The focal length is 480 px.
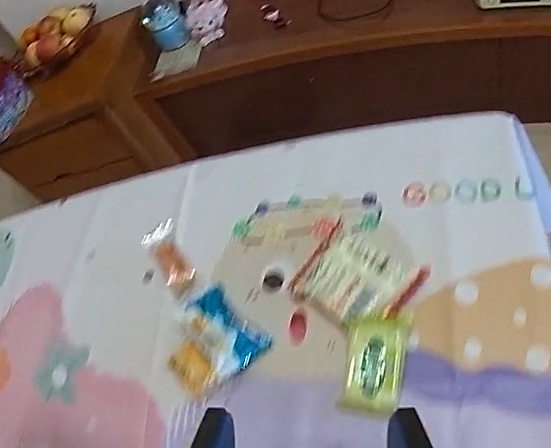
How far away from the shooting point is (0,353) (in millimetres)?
455

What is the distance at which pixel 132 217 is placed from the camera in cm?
47.6

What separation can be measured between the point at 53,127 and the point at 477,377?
42.73 inches

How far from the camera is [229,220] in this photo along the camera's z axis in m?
0.428

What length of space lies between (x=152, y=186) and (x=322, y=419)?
0.985 ft

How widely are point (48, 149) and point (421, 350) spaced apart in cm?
111.6

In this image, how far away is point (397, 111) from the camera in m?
1.155

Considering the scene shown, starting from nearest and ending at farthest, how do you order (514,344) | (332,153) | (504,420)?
1. (504,420)
2. (514,344)
3. (332,153)

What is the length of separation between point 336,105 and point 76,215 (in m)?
0.798

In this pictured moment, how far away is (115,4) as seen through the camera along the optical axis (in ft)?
3.951

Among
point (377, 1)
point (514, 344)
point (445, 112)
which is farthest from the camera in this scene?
point (445, 112)

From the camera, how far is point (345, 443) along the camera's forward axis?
294 mm

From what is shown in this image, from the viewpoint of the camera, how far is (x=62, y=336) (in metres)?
0.432

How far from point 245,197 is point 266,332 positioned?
0.135m

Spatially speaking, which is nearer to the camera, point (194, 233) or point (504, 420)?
point (504, 420)

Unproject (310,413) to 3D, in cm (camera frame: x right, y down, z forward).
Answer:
(2.4, 13.3, 31.4)

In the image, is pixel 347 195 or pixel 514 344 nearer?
pixel 514 344

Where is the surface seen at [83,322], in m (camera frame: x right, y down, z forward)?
(-0.190, 0.090, 0.430)

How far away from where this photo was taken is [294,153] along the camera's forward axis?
1.454 ft

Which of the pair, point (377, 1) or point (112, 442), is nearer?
point (112, 442)

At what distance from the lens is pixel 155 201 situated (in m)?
0.475

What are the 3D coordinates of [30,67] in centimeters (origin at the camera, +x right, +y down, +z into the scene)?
(-66.0, -44.3, 111.6)

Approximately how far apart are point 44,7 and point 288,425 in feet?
4.502
